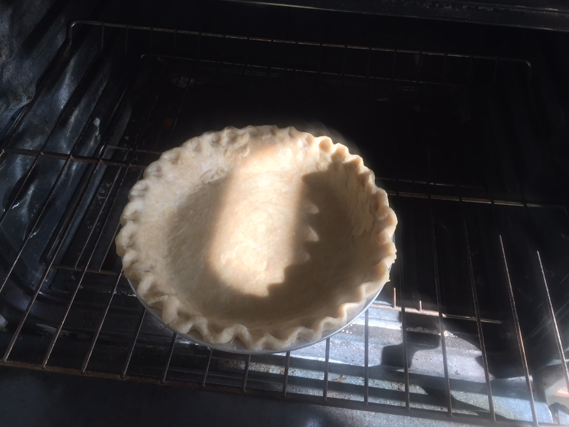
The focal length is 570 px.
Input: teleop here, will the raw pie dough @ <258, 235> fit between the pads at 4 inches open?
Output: Nope
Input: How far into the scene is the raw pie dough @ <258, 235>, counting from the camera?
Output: Around 20.4 inches
